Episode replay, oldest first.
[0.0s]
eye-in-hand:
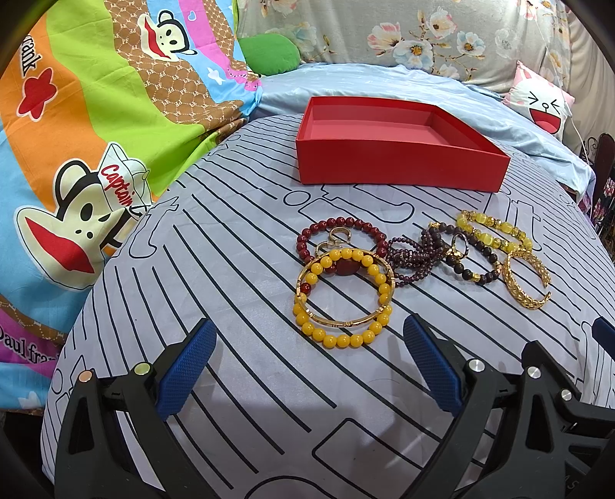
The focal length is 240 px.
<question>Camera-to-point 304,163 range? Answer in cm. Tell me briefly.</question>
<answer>Somewhere near 22.2 cm.</answer>
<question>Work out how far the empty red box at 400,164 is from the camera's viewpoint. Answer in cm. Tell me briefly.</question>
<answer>Roughly 21.2 cm.</answer>
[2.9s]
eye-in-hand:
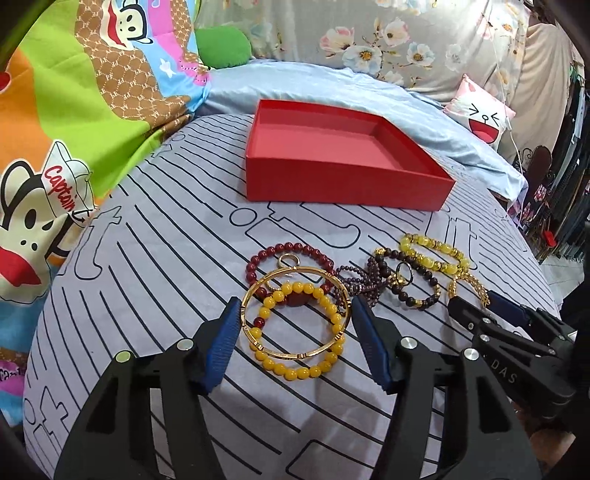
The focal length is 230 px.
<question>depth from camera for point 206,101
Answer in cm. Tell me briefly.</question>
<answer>Around 45.4 cm.</answer>
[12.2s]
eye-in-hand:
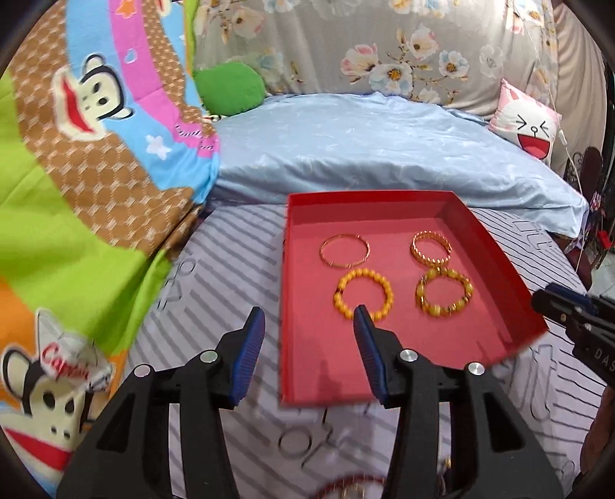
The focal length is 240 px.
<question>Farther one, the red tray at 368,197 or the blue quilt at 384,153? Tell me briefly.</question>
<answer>The blue quilt is deeper.</answer>
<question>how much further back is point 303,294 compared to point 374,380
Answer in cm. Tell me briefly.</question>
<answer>Roughly 16.9 cm farther from the camera.</answer>
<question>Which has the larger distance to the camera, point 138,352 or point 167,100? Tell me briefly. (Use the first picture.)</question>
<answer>Point 167,100 lies farther out.</answer>
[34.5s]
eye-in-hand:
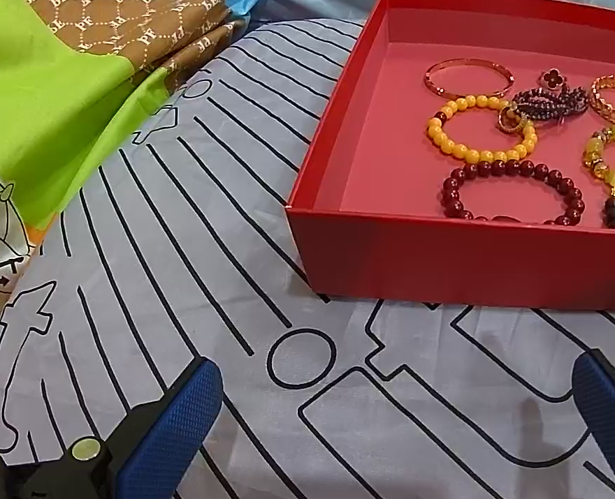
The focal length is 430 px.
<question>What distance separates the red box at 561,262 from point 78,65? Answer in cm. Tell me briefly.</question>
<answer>Straight line: 35.3 cm.</answer>
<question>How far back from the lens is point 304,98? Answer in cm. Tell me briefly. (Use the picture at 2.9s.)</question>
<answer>Roughly 46.6 cm from the viewpoint.</answer>
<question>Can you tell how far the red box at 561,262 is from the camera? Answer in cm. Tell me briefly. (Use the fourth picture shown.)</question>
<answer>The red box at 561,262 sits about 12.3 cm away.</answer>
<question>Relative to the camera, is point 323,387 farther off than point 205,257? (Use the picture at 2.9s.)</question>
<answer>No</answer>
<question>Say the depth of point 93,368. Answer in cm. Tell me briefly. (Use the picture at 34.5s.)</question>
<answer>The depth is 17.0 cm.</answer>
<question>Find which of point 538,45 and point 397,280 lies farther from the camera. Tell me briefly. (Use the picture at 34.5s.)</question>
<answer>Point 538,45 sits farther back.</answer>
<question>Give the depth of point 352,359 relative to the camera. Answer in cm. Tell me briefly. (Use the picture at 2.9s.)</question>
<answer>It's about 13.2 cm away.</answer>
